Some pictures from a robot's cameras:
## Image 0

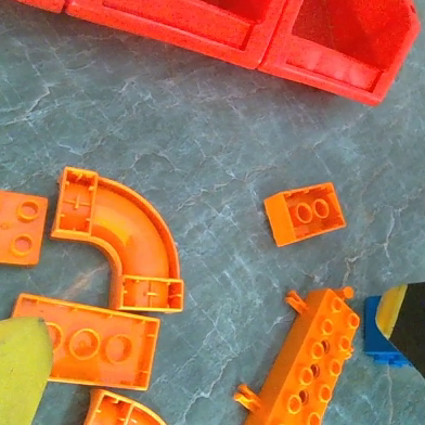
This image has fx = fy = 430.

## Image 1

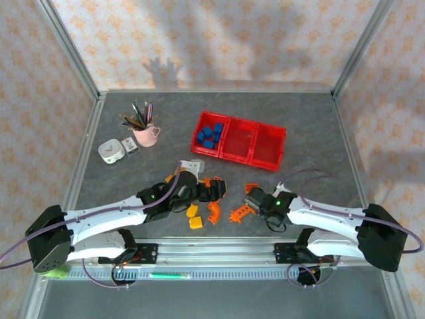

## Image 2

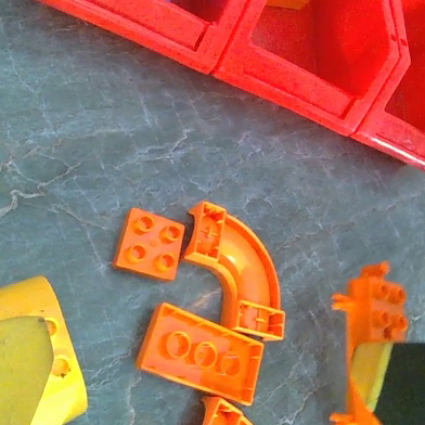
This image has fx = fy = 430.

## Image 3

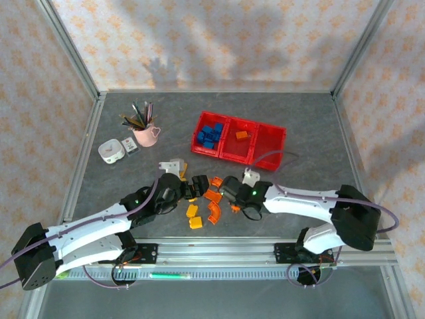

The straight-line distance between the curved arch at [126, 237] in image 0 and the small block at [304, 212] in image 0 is 12 cm.
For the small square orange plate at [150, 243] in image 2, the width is 3 cm.
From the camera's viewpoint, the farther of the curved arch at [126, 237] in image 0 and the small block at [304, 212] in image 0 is the small block.
